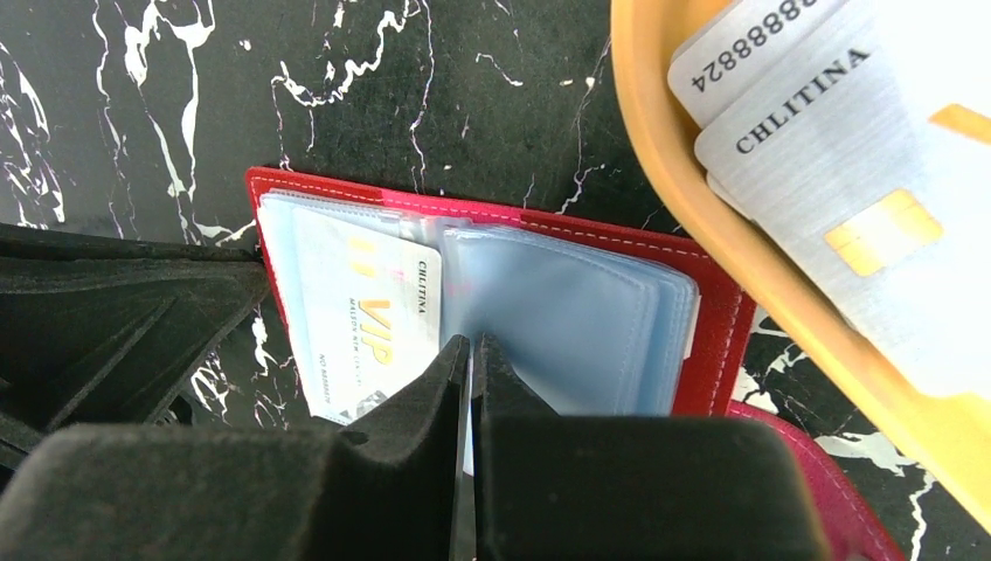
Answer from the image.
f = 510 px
**Judging by the image, which way, down or up, should the white credit card seen at 369,274 go to reach the pale VIP credit card seen at 844,151? Format: JSON**
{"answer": "up"}

**Looking at the frame, which way is the pale VIP credit card seen at 844,151 from the red card holder seen at 727,306, up or down? Format: JSON**
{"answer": "up"}

**Compared with the white credit card seen at 369,274, is the red card holder seen at 727,306 further right or left in the photo? Format: JSON**
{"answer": "right"}

**To get the pale VIP credit card seen at 844,151 over to the white credit card seen at 369,274, would it have to go right or left in the image? Format: JSON**
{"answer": "left"}

**Look at the red card holder seen at 727,306. Is the pale VIP credit card seen at 844,151 farther from the camera than that, or closer? Format: JSON**
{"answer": "closer"}

